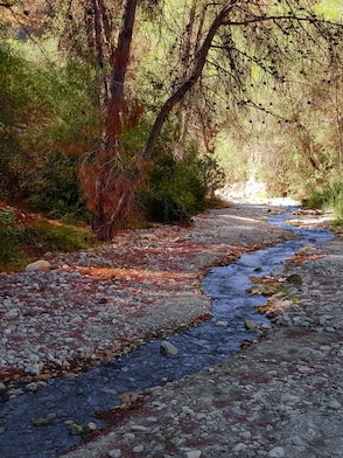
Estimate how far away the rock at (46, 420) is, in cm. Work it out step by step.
Opposite edges: (34, 425), (56, 415)
Actual span: about 19.1 cm
Span in the image = sqrt((56 - 34)^2 + (425 - 415)^2) = 24 px
Focal length: about 460 px
Distance from the camera = focal length * actual span / span in the image = 460 * 19.1 / 24 = 366.1 cm
